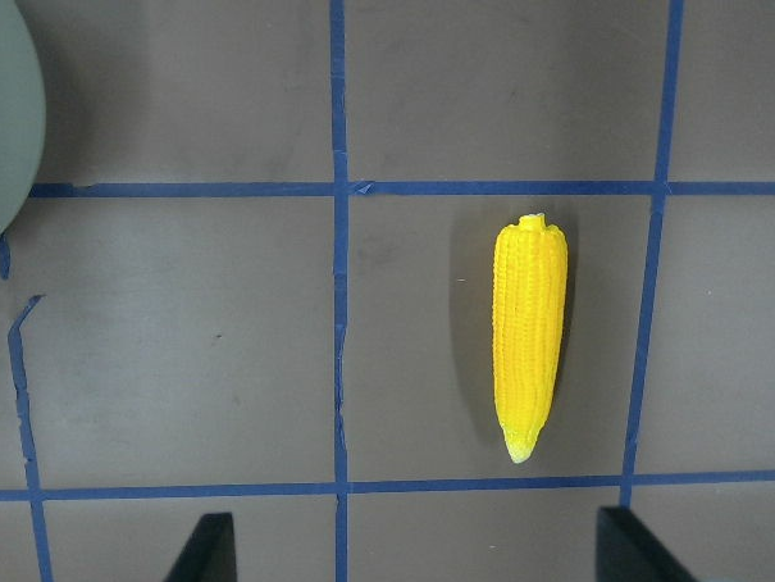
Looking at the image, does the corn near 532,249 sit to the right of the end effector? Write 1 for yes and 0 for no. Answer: 1
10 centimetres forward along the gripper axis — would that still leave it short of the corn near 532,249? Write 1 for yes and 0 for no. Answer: 1
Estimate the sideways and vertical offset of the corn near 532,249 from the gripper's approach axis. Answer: right: 9.7 centimetres, up: 7.3 centimetres
